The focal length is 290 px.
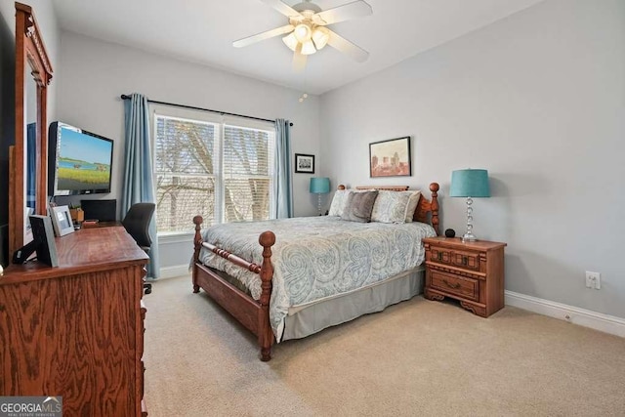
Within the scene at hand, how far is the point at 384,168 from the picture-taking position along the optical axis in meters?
4.27

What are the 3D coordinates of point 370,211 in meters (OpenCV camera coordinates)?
(0.74, 0.04, 3.73)

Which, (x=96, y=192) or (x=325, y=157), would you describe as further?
(x=325, y=157)

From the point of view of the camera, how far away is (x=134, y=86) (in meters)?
3.66

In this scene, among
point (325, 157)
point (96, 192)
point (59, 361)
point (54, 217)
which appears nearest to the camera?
point (59, 361)

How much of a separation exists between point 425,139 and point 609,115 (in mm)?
1681

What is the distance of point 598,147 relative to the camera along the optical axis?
97.8 inches

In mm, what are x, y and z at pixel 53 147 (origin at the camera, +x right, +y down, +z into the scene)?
(-2248, -525, 2543)

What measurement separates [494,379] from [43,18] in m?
4.18

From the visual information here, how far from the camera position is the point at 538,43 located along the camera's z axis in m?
2.80

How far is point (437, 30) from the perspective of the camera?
3.25 meters

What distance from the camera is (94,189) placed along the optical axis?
3.13 meters

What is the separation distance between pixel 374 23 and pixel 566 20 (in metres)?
1.71

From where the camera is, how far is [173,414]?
1529 mm

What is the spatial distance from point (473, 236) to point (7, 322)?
3.46 m

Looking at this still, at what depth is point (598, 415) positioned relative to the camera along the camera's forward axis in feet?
4.98

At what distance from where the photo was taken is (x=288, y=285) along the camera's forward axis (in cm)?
210

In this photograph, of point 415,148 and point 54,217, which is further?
point 415,148

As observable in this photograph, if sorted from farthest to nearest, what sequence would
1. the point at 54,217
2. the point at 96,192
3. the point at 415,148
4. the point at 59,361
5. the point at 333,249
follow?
the point at 415,148 > the point at 96,192 > the point at 333,249 > the point at 54,217 > the point at 59,361

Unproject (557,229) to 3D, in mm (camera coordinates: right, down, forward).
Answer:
(2272, 190, 2725)

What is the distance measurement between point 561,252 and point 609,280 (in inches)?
14.9

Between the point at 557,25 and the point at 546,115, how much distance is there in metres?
0.80

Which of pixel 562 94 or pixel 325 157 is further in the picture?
pixel 325 157
